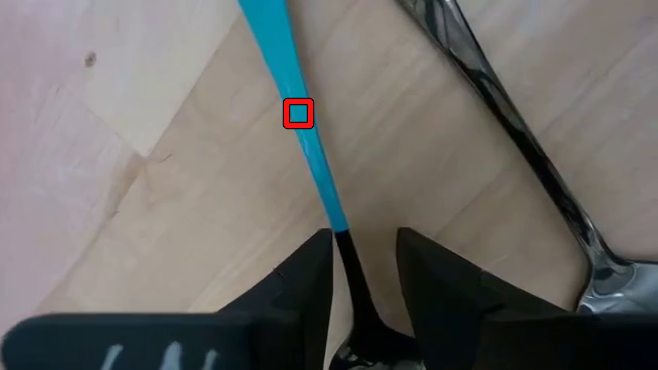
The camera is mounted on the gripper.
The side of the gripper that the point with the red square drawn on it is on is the left.
